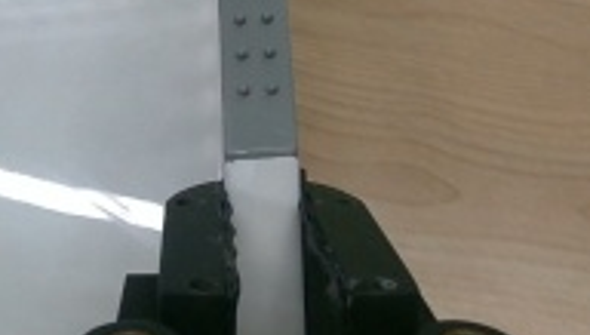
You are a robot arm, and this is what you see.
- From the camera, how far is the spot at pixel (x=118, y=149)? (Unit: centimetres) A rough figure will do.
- 17 centimetres
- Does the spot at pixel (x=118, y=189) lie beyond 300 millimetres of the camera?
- No
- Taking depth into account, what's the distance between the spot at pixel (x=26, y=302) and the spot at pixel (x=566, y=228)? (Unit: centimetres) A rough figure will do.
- 13 centimetres
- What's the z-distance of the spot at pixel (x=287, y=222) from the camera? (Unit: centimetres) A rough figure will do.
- 9 centimetres
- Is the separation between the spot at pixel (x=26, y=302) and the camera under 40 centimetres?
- Yes
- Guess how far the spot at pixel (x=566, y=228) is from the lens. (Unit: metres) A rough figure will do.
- 0.17 metres
